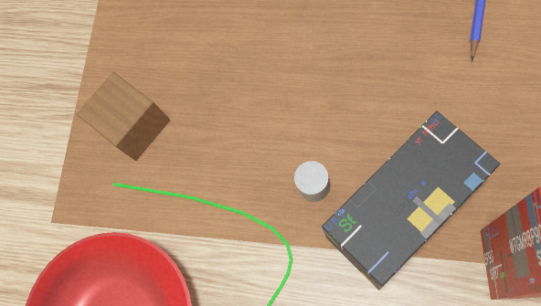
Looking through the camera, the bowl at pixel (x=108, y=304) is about 52 cm away.
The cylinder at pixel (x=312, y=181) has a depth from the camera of 50 cm.
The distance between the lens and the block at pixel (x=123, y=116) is 52 cm.
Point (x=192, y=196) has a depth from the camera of 54 cm.
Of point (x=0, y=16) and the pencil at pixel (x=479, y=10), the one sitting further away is point (x=0, y=16).
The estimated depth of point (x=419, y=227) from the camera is 43 cm.
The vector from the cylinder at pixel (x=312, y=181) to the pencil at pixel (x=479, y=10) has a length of 23 cm.
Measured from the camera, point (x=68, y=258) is 52 cm away.
